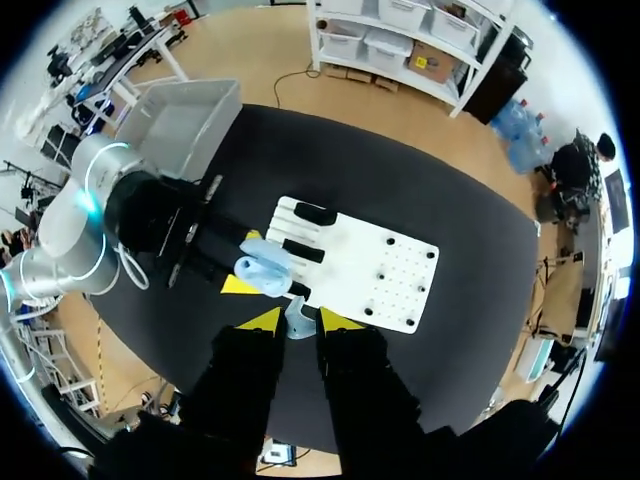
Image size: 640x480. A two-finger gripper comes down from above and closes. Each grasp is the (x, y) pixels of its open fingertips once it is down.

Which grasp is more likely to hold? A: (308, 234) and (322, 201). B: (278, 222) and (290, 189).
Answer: A

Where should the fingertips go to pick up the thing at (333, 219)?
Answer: [[310, 230], [320, 203]]

